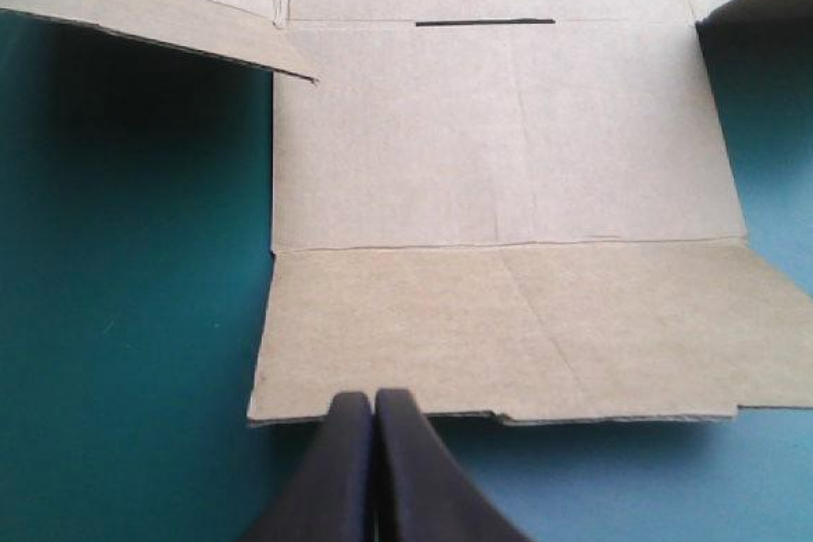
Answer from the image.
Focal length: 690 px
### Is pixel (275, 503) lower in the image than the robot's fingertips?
Yes.

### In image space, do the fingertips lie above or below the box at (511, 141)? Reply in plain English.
In the image, the fingertips are below the box at (511, 141).

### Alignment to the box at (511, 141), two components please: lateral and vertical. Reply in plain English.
The planar move that aligns the end effector with the box at (511, 141) is 5.3 cm to the right and 2.3 cm up.

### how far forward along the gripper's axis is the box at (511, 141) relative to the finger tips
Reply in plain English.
The box at (511, 141) lies ahead of the gripper tips, along the gripper axis, by 14.8 cm.

